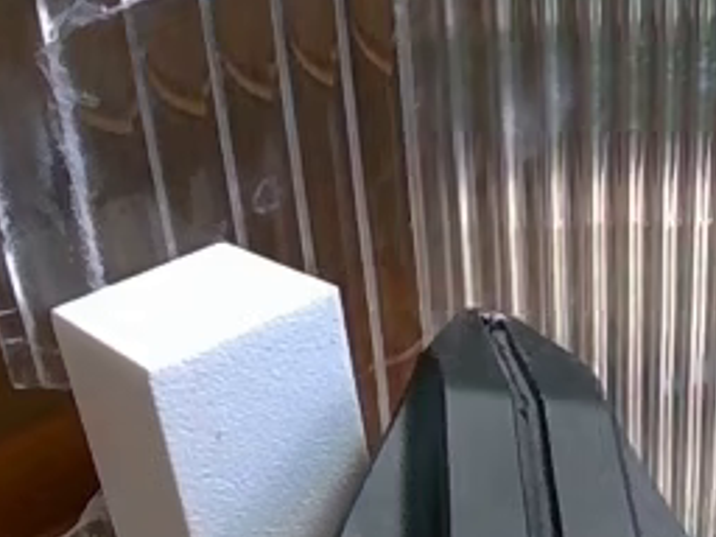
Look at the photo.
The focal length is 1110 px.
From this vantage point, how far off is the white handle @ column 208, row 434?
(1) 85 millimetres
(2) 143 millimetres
1

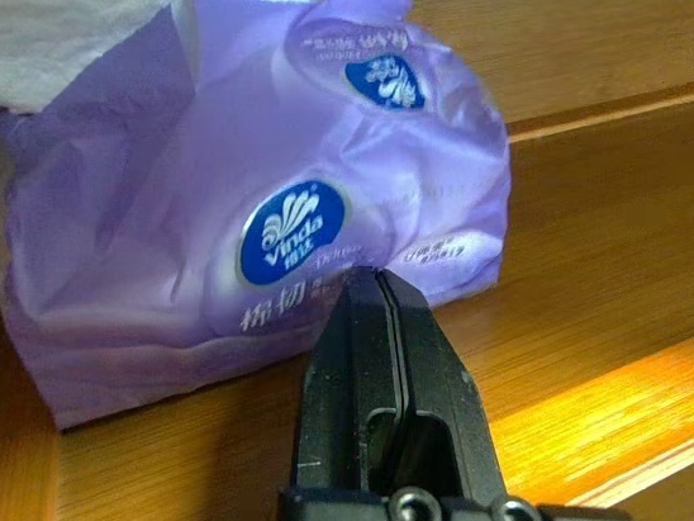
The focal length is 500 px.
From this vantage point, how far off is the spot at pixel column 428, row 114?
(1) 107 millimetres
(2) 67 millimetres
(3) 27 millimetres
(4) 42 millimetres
1

